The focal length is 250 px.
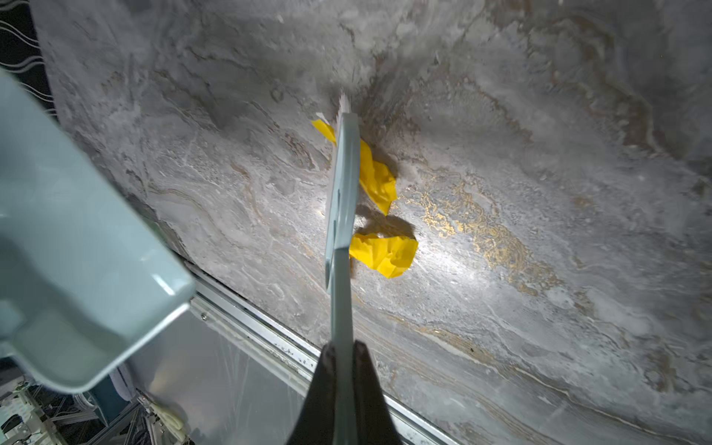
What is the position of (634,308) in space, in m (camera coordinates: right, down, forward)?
(0.184, 0.054, 0.157)

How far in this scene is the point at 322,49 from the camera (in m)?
0.197

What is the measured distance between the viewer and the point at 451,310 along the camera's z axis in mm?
212

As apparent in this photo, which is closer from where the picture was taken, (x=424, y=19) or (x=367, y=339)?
(x=424, y=19)

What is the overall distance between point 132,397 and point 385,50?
36.23 inches

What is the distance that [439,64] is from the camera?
0.165 metres

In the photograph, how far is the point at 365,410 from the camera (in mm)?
64

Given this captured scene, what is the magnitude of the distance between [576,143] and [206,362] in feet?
1.814

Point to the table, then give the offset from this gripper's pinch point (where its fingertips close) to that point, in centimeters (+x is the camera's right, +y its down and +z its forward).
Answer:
(540,308), offset (14.5, 1.2, 8.7)

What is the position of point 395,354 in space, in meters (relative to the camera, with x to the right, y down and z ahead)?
(0.053, 0.131, 0.253)

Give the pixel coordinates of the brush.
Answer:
[343,184]

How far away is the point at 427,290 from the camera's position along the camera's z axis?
0.710ft

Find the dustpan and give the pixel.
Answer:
(77,231)

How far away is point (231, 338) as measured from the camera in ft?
1.231

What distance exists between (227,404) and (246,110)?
47.4cm

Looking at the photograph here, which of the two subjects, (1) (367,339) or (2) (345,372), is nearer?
(2) (345,372)

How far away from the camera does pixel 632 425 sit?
176mm

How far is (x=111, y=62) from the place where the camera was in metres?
0.321

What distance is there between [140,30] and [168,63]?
52 millimetres

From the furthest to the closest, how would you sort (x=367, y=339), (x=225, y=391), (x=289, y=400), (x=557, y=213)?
(x=225, y=391) > (x=289, y=400) > (x=367, y=339) > (x=557, y=213)
